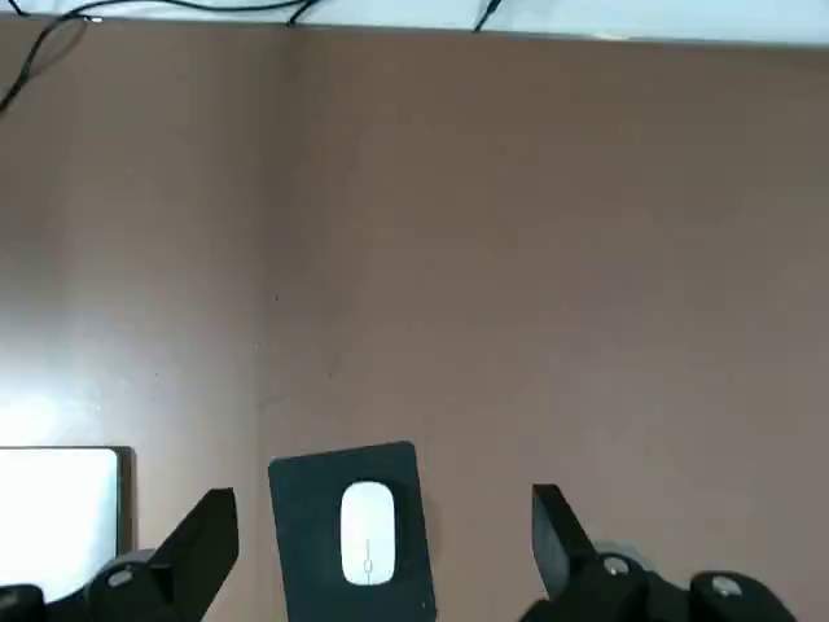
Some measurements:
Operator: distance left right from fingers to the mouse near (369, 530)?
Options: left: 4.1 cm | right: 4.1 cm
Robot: left: 4.1 cm
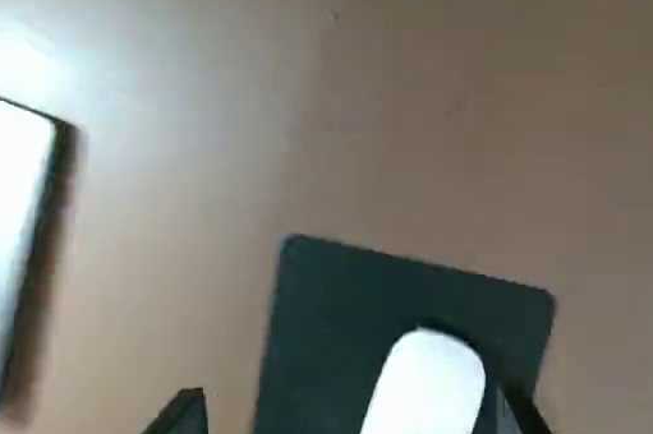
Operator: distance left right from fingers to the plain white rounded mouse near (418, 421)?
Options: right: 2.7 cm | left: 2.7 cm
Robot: right: 2.7 cm
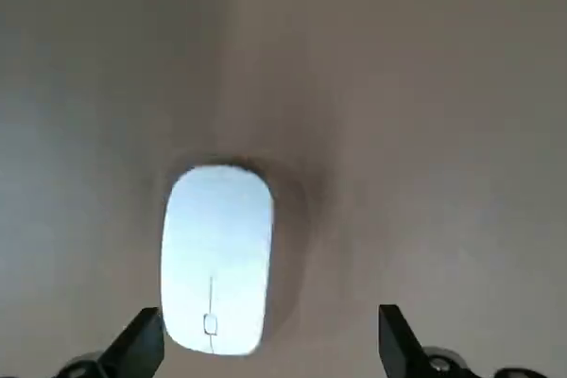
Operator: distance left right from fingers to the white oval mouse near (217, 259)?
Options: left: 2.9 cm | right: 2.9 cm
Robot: left: 2.9 cm
